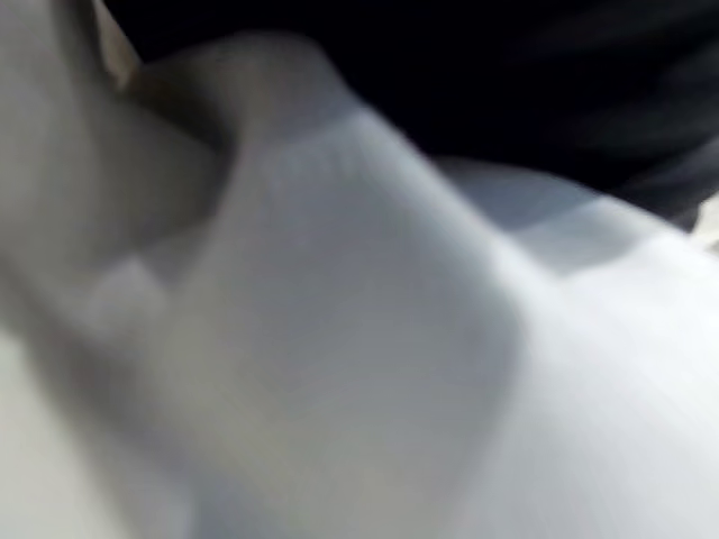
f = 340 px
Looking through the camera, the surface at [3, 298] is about 6.2 cm away.
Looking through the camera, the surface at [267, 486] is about 5.3 cm away.
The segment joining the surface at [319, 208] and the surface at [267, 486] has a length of 4.9 cm.
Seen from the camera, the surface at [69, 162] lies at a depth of 6.7 cm.
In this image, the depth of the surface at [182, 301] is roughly 6.6 cm.
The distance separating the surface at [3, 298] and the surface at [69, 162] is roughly 2.8 cm.
